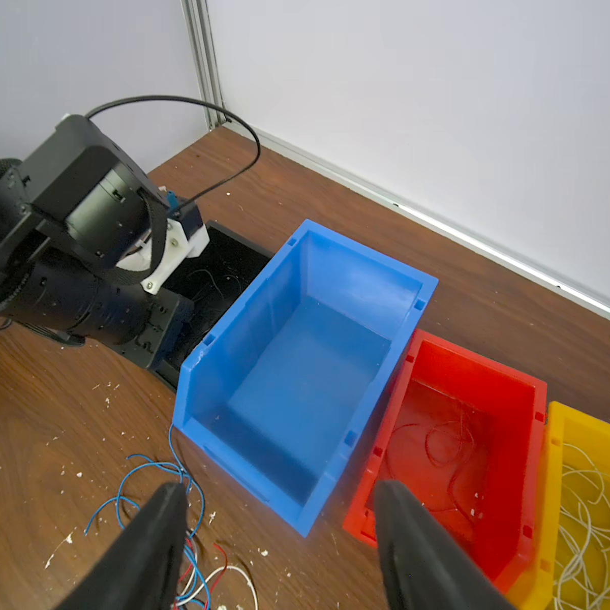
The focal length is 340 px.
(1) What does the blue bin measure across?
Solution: about 0.155 metres
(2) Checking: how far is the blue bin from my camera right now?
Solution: about 0.418 metres
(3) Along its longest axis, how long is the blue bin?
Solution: about 0.249 metres
